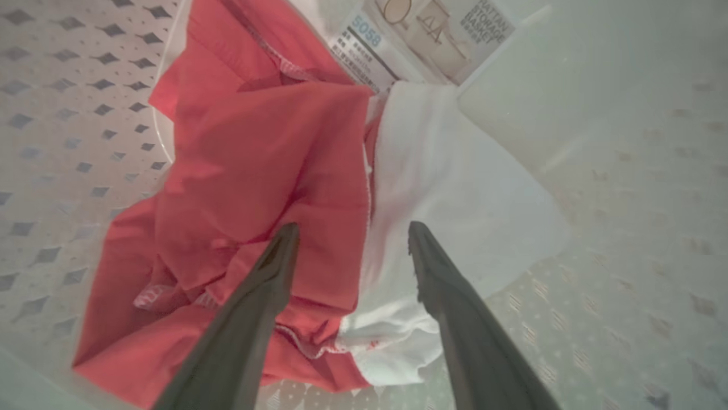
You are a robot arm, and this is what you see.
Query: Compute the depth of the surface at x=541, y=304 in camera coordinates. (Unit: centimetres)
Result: Its depth is about 18.1 centimetres.
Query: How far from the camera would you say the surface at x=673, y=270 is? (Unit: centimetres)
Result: It's 15.6 centimetres away.
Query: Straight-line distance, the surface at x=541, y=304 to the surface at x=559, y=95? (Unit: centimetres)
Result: Around 13.2 centimetres, point to point.
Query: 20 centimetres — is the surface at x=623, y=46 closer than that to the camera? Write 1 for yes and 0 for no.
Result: 1
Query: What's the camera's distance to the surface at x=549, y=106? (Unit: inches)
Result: I'd say 5.3 inches.
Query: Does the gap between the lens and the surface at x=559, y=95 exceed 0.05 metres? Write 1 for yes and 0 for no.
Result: 1
